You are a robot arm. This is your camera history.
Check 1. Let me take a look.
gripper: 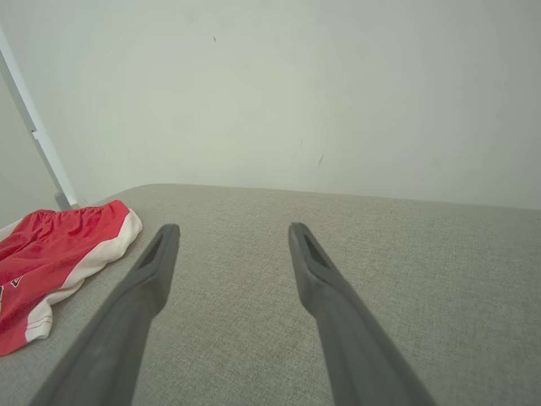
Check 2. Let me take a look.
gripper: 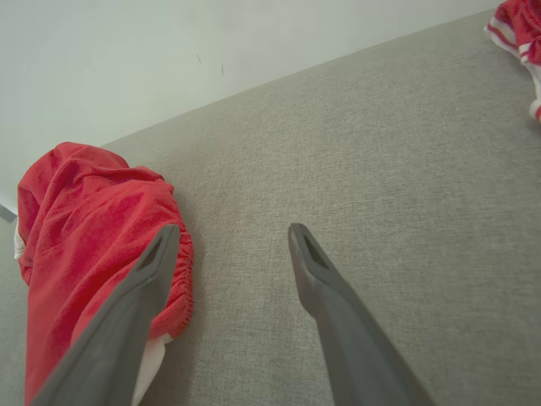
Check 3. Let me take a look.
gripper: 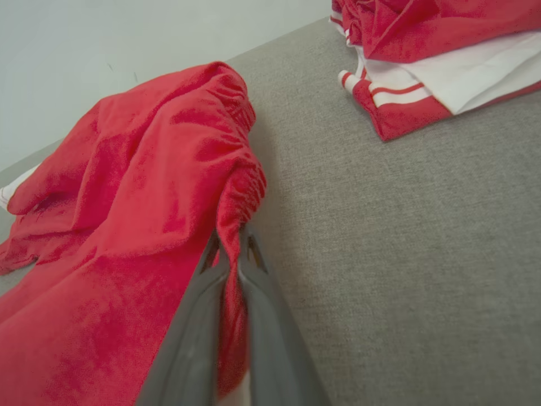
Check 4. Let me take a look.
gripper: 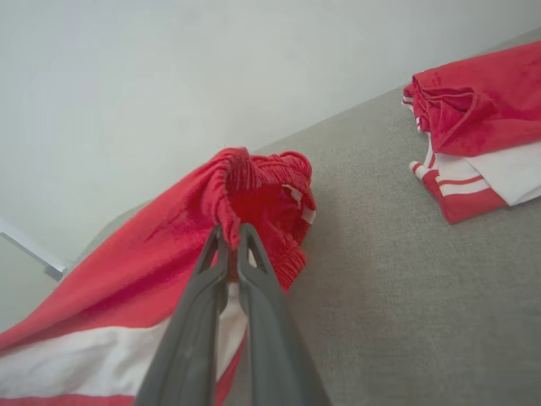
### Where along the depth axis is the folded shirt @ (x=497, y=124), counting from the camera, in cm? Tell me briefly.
20.3 cm from the camera.

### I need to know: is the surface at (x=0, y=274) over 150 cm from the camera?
No.

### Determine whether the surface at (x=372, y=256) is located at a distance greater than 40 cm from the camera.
No.

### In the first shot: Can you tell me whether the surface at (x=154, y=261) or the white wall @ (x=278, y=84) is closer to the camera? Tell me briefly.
The surface at (x=154, y=261) is closer to the camera.

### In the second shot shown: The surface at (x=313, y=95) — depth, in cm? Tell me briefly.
29.6 cm.

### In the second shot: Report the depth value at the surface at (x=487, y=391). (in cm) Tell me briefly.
About 10.1 cm.

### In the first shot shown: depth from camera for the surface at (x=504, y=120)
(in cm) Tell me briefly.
36.8 cm.

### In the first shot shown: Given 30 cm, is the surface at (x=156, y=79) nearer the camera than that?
No.

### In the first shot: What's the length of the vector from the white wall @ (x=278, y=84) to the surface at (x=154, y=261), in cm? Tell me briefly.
About 46.7 cm, straight-line.

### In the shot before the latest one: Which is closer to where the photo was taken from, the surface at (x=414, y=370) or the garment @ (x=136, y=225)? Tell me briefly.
The surface at (x=414, y=370) is closest.

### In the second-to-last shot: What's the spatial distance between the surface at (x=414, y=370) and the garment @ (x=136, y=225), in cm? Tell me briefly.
Around 12.8 cm.

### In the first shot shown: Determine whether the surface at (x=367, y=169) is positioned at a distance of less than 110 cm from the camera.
Yes.

